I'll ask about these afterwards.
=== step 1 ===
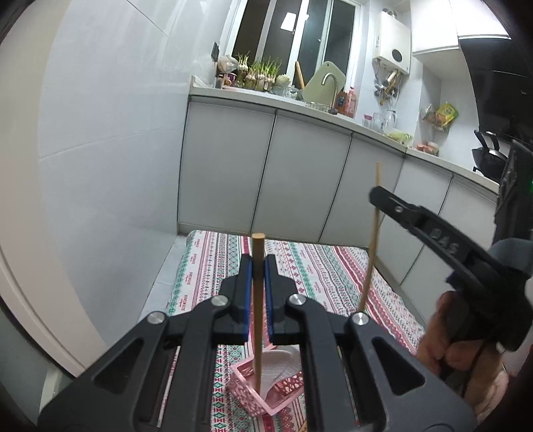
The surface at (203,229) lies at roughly 41.0 inches from the camera.
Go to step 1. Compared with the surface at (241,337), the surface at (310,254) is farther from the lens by 21.6 inches.
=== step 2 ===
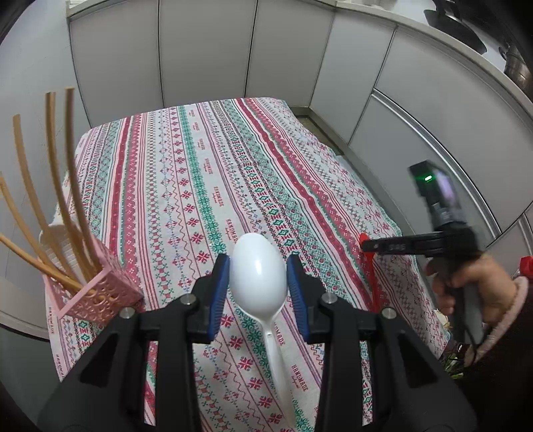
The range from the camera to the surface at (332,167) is 15.7 inches.
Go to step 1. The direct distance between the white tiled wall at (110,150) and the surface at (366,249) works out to 56.2 inches.
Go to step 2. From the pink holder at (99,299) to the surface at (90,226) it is 7.1 inches.
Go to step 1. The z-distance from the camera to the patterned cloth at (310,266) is 21.9 inches.
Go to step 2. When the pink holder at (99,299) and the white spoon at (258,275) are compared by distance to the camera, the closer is the white spoon.
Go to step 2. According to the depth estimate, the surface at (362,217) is 13.1 inches from the camera.
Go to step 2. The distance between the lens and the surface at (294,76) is 36.0 inches.
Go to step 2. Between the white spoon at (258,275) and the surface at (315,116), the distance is 48.0 inches.
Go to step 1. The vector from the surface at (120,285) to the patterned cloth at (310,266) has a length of 20.9 inches.
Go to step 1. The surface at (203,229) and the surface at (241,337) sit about 39.9 inches from each other.
